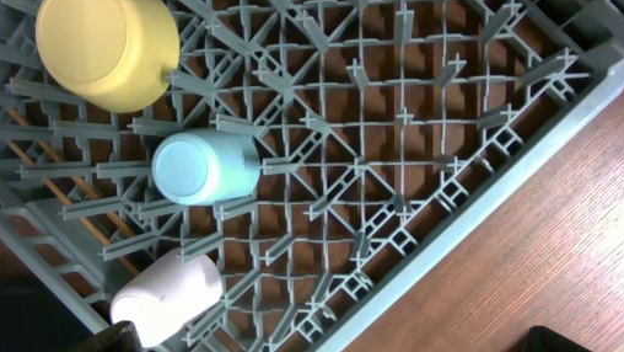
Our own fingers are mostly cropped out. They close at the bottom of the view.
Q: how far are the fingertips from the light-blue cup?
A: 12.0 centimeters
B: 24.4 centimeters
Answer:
B
